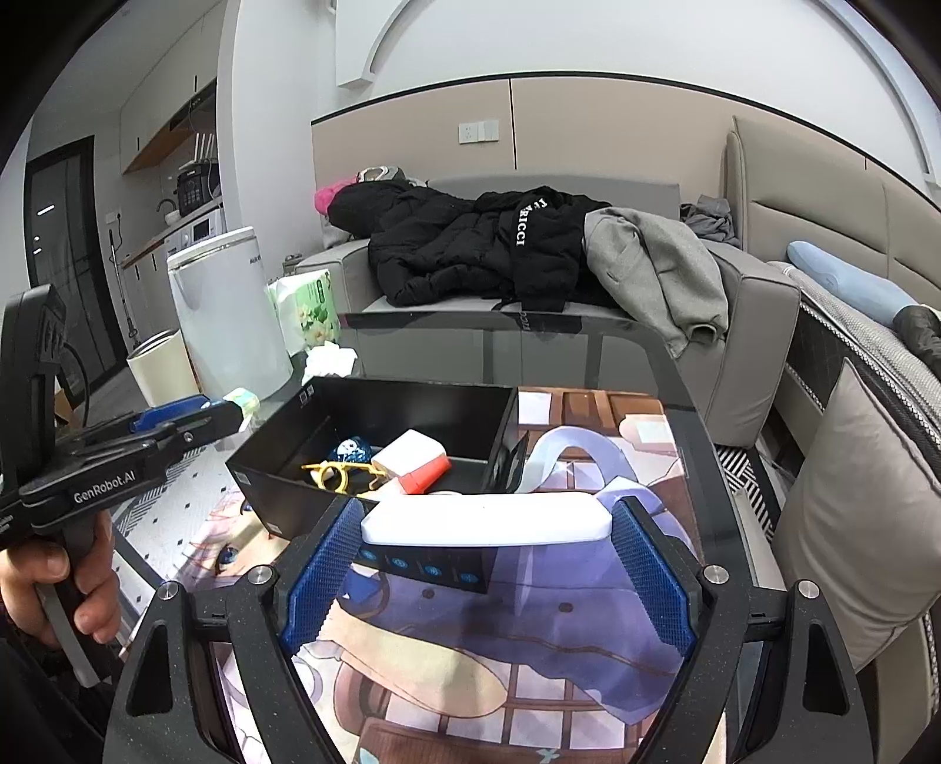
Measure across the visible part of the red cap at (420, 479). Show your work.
Real size: about 3.6 cm
Edge pixels: (403, 489), (450, 464)
Apparent size = sqrt((450 - 403)^2 + (489 - 464)^2) = 53 px
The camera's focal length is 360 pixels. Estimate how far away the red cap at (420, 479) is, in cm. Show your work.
Distance = focal length * real size / apparent size = 360 * 3.6 / 53 = 24.5 cm
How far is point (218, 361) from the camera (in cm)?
35.9
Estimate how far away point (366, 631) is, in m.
0.173
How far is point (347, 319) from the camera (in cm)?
64.5
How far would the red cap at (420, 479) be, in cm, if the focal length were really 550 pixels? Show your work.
Distance = focal length * real size / apparent size = 550 * 3.6 / 53 = 37.4 cm
